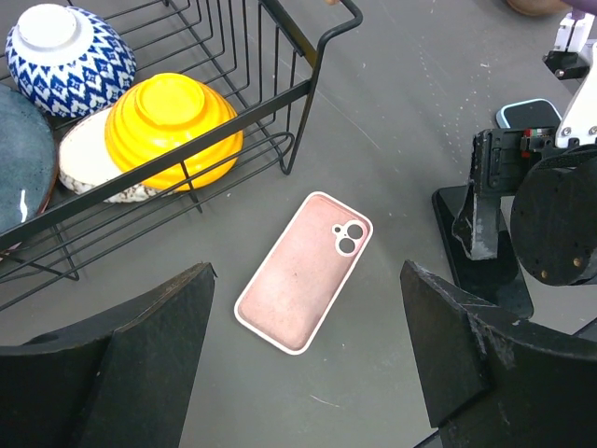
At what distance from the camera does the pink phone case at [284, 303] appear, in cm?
34.0 centimeters
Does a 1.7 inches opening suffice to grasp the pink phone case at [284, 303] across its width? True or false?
false
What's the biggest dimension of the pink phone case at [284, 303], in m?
0.154 meters
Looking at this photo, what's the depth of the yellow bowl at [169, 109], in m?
0.305 meters
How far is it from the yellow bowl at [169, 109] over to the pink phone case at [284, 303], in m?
0.198 meters
